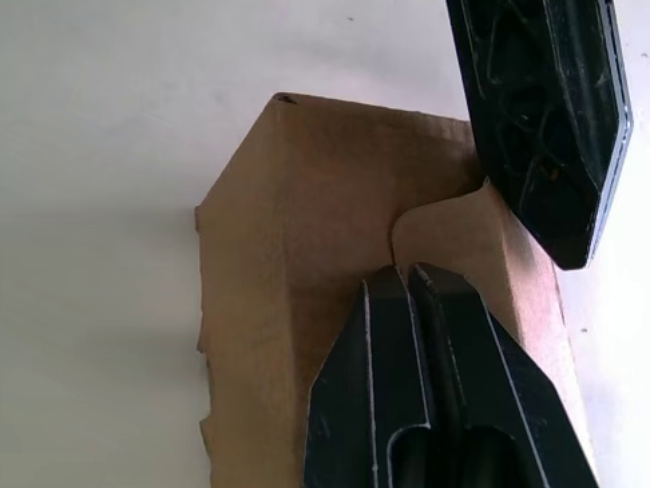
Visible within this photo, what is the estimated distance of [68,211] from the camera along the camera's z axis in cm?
13.6

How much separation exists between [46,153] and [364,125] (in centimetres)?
8.6

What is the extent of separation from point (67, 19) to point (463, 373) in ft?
0.49

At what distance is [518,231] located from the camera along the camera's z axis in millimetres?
104

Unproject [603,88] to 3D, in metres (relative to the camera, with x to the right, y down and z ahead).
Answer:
(0.050, -0.028, 0.093)

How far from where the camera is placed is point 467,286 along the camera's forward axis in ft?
0.30

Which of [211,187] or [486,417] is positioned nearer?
[486,417]

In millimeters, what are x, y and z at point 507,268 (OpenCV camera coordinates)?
(34, 4, 99)

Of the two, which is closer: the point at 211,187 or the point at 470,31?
the point at 470,31

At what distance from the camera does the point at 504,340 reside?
0.07m

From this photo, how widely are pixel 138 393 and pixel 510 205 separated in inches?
3.81

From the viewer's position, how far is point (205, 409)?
0.441 ft

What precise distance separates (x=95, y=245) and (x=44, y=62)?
5.3 cm

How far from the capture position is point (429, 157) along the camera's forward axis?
0.367 ft

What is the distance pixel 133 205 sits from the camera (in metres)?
0.14

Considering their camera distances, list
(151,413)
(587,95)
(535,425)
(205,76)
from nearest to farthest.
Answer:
(535,425) → (587,95) → (151,413) → (205,76)

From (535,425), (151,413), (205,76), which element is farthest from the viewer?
(205,76)

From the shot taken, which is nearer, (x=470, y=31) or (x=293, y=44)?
(x=470, y=31)

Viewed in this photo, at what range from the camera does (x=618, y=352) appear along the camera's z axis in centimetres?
20.2

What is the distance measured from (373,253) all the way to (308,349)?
0.02 m

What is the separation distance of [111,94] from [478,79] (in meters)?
0.10

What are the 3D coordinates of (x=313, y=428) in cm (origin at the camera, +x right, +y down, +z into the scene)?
(-0.1, 2.1, 6.1)

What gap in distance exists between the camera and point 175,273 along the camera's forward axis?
14.2 centimetres
